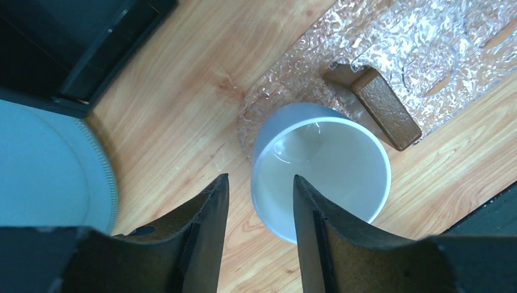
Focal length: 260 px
- Along the gripper's forward direction, how far do the fingertips have left to the light blue mug at (323, 171), in centimeters?
= 4.6
- Do I correct left or right to get aligned with the light blue mug at (323, 171)?
= right
- My fingers vs the teal plate at (42, 165): how far apart, left to right, in centimeters? Count right as positive.
= -20.4
- How much reach is still needed along the approach axis to get level with the teal plate at (42, 165), in centimeters?
= 5.9
